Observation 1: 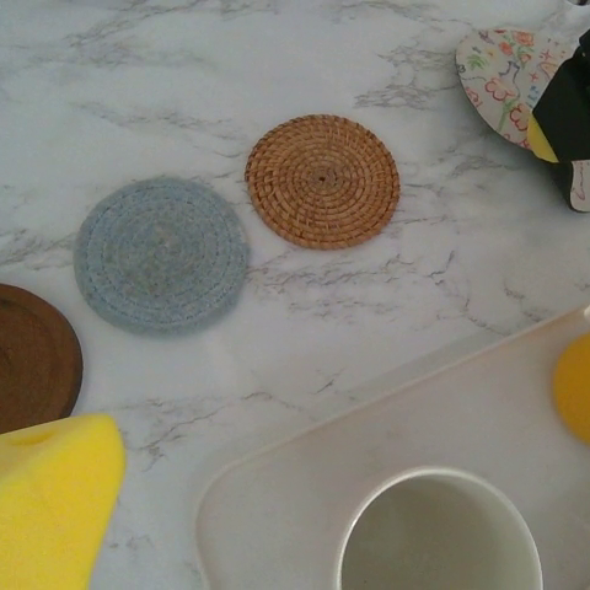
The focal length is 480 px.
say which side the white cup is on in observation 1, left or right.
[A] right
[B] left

[A] right

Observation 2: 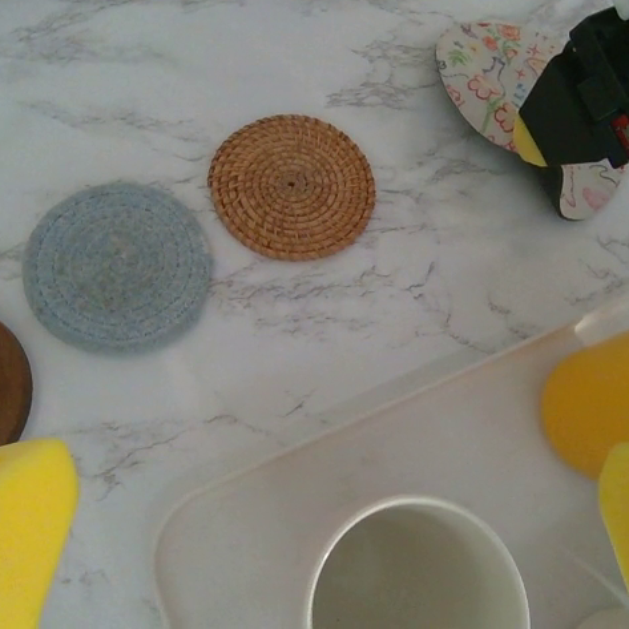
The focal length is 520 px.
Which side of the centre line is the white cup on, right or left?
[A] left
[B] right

[B] right

